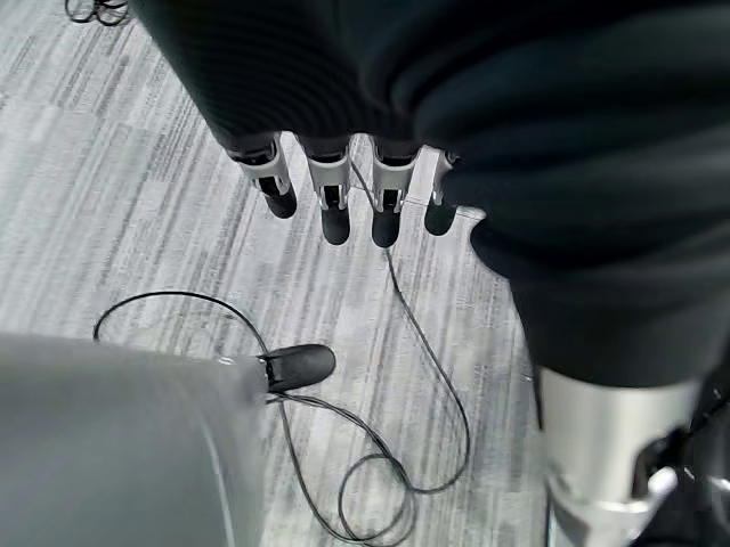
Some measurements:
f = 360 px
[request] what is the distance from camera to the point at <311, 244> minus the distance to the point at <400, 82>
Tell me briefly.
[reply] It's 0.587m farther away.
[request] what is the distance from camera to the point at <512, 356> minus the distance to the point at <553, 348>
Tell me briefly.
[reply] It's 0.564m farther away.
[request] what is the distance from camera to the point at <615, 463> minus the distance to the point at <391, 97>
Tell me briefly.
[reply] It's 0.046m farther away.
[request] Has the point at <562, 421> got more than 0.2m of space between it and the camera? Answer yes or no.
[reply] no
